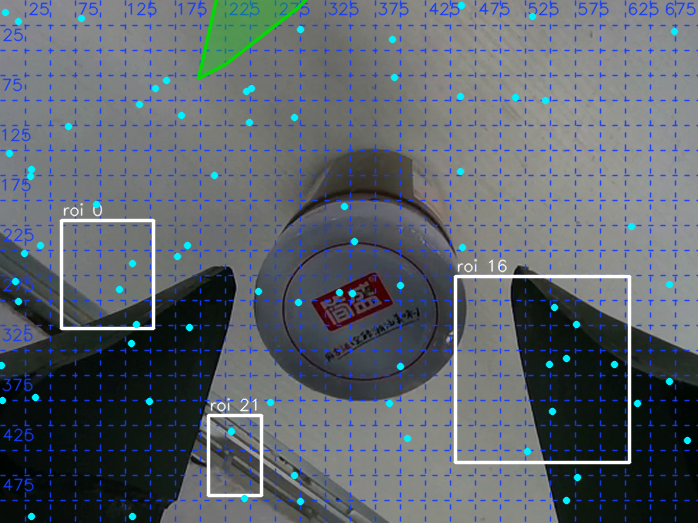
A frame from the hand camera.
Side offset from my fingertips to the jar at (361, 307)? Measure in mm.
My estimate is 2 millimetres to the left.
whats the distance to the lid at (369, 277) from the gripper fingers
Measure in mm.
The fingertips are 14 millimetres from the lid at (369, 277).
